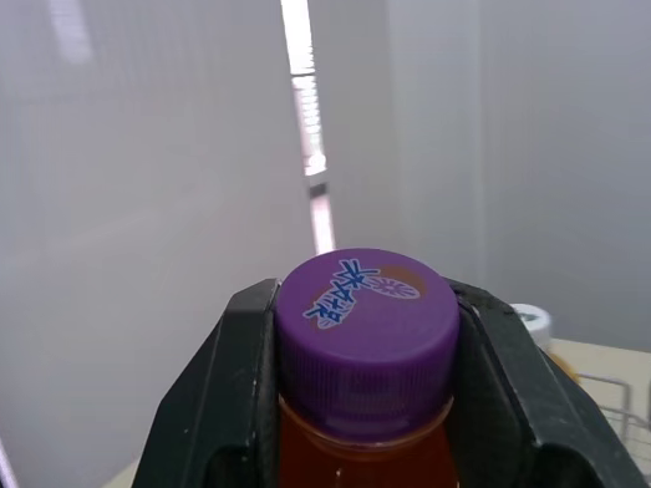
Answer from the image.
**Figure out whether the spot at pixel (273, 323) or the spot at pixel (15, 428) is nearer the camera.**
the spot at pixel (273, 323)

**Which lies at the greater depth: the spot at pixel (113, 201) or the spot at pixel (525, 4)?**
the spot at pixel (525, 4)

**Which would the camera see as farther away: the spot at pixel (335, 238) or the spot at pixel (461, 400)?**
the spot at pixel (335, 238)

**Work out how far the spot at pixel (273, 364) is from the camera's viewpoint. I need it in cm.**
7.6 cm

